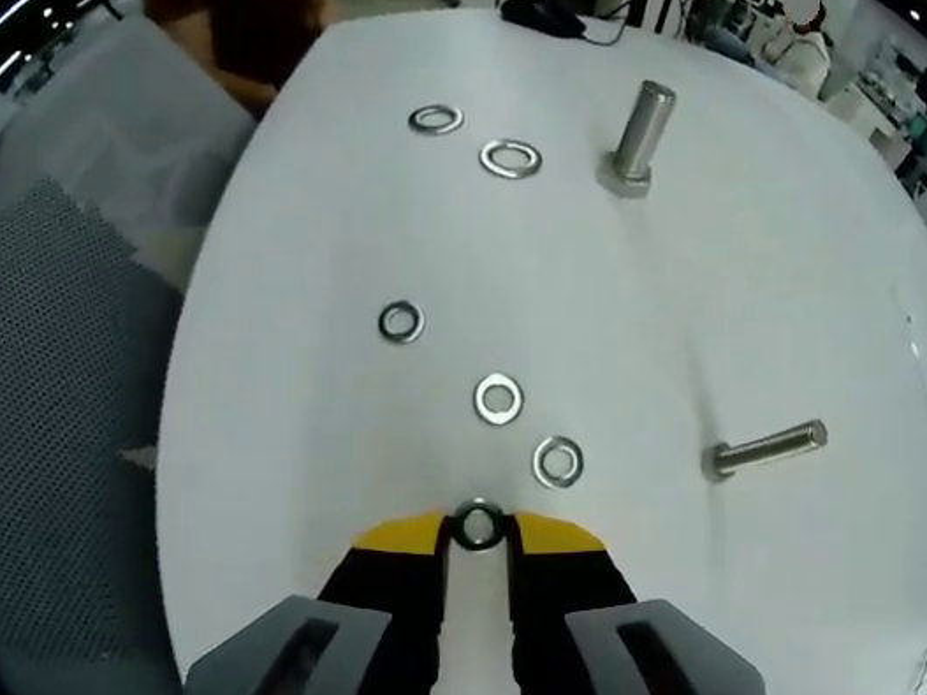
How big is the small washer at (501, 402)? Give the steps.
Physical size ~ 1.9 cm
Edge pixels: (477, 386), (518, 413)
Size in the image = sqrt((518 - 477)**2 + (413 - 386)**2) = 49 px
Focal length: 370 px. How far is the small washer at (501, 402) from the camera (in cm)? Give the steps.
Distance from the camera = focal length * physical size / size in the image = 370 * 1.9 / 49 = 14.3 cm
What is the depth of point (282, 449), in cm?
13.3
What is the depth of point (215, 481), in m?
0.127
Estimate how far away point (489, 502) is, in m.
0.126
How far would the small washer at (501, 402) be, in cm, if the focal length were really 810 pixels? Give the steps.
Distance from the camera = focal length * physical size / size in the image = 810 * 1.9 / 49 = 31.4 cm
